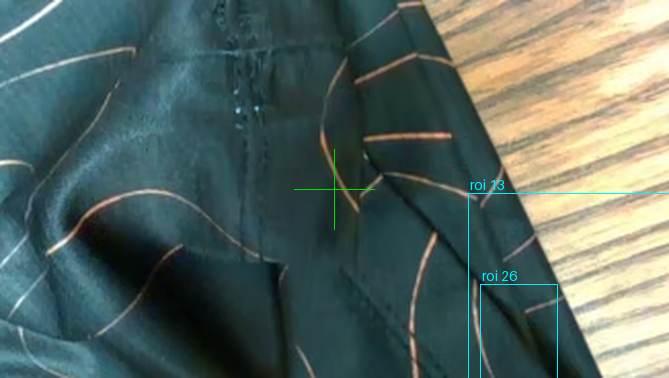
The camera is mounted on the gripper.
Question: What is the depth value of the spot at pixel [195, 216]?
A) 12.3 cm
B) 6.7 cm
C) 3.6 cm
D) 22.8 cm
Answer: A

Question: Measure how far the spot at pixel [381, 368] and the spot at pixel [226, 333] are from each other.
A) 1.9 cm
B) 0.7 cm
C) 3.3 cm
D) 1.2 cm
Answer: C

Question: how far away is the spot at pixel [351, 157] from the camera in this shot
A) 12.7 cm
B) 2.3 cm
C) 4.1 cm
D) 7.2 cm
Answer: A

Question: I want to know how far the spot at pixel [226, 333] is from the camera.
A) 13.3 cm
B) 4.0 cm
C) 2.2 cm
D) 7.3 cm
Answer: A

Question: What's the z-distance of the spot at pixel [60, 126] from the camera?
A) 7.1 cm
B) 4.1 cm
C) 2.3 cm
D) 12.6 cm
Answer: D

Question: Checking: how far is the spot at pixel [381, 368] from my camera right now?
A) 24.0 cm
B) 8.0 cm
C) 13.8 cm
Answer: C

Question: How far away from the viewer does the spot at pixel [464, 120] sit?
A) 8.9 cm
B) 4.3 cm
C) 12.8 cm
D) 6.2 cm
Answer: C

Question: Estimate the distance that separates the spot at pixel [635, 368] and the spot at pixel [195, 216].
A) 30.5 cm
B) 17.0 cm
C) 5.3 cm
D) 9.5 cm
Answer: D

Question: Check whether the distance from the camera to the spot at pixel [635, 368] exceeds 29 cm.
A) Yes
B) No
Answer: B

